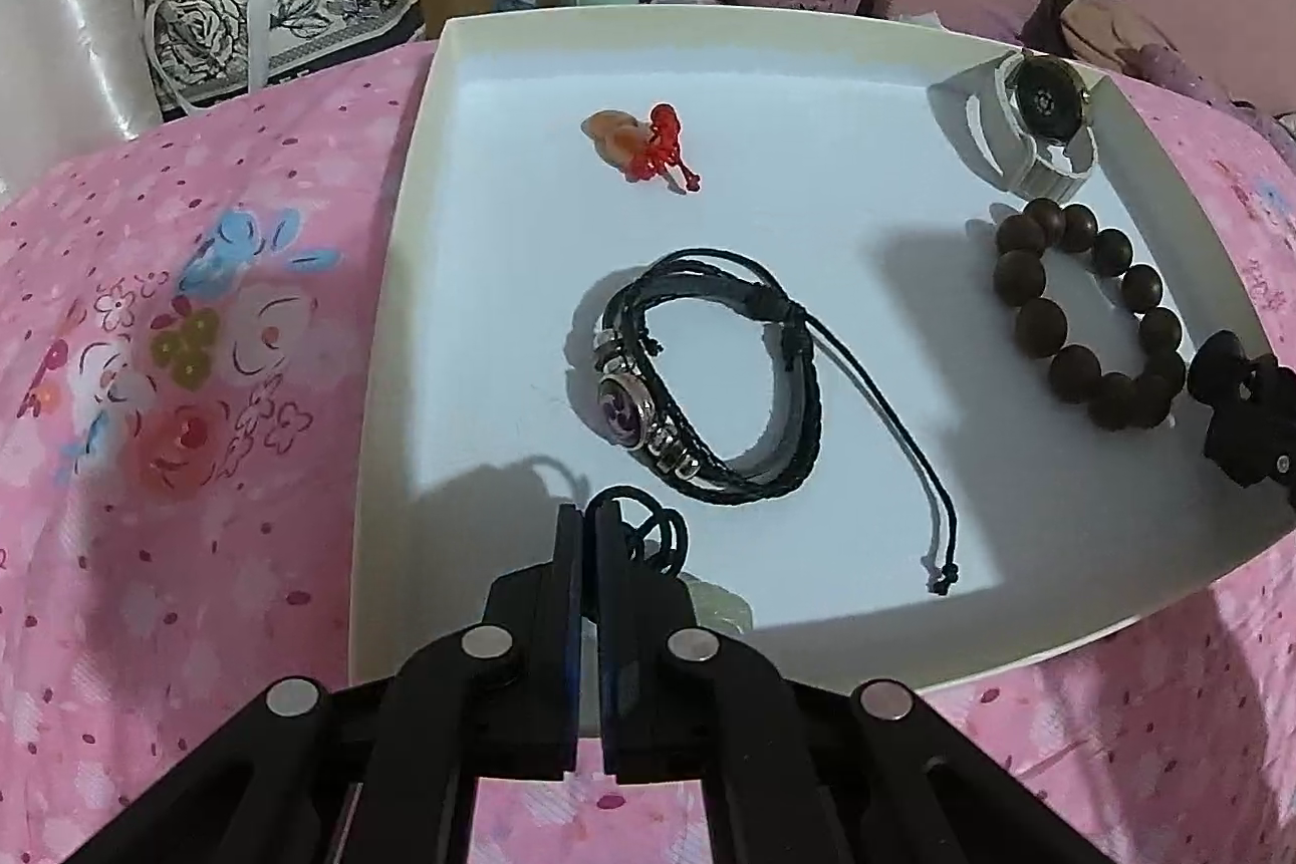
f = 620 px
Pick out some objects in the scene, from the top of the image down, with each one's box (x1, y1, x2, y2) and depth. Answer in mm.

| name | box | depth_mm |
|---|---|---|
| white tray | [351, 7, 1292, 688] | 217 |
| white wristwatch | [979, 51, 1096, 205] | 213 |
| black braided bracelet | [594, 248, 958, 594] | 152 |

